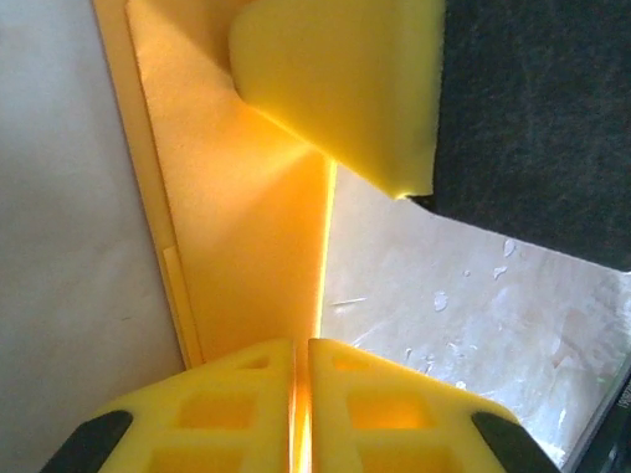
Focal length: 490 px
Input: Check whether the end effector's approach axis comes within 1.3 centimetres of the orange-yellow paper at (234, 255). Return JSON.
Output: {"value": false}
